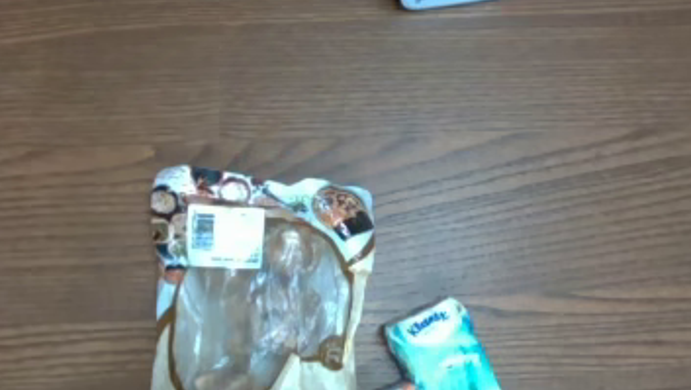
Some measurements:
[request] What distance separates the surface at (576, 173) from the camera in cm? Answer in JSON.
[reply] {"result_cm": 47.2}
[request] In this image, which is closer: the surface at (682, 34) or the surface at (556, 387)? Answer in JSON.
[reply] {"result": "surface at (556, 387)"}
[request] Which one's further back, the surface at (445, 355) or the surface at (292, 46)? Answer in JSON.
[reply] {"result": "surface at (292, 46)"}
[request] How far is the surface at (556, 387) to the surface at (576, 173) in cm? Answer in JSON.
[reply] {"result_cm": 15.6}
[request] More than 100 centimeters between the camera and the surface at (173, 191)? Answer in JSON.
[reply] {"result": false}
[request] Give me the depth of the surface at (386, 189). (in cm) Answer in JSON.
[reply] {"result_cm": 45.8}
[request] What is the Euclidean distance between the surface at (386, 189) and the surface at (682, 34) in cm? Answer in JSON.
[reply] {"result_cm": 26.6}
